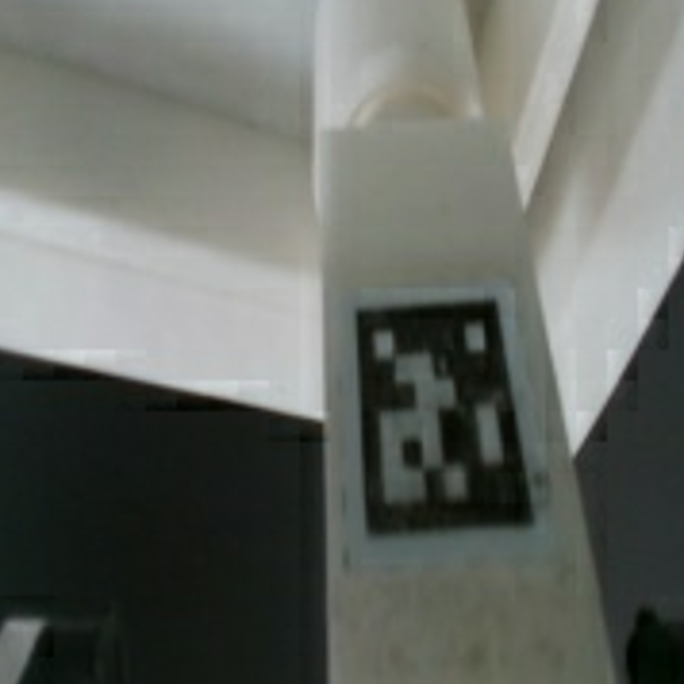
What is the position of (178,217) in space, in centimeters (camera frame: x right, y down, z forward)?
(-3.4, -1.5, 12.8)

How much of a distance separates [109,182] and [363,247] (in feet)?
0.211

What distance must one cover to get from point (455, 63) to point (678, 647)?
0.065 meters

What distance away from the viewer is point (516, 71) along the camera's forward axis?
117 mm

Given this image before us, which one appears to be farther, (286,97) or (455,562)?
(286,97)

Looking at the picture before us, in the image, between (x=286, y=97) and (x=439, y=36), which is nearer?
(x=439, y=36)

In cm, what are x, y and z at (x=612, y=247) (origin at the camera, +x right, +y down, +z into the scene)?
(5.6, -1.1, 12.6)

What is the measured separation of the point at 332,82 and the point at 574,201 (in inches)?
1.97

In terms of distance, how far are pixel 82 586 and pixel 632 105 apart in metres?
0.209

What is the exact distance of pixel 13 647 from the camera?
76 mm

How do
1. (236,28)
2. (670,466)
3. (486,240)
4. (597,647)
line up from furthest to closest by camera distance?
(670,466), (236,28), (486,240), (597,647)

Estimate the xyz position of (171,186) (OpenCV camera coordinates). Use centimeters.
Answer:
(-3.7, -1.9, 13.0)

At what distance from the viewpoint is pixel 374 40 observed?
110 millimetres

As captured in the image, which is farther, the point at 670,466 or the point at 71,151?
the point at 670,466

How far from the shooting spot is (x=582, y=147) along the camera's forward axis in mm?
117

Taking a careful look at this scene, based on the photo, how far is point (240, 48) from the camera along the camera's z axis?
13.5cm

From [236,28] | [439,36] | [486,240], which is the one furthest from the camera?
[236,28]

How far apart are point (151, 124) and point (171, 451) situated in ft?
0.258

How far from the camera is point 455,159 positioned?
97 millimetres

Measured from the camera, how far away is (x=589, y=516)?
218 mm

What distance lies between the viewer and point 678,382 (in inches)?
7.39

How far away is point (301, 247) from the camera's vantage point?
0.435 ft
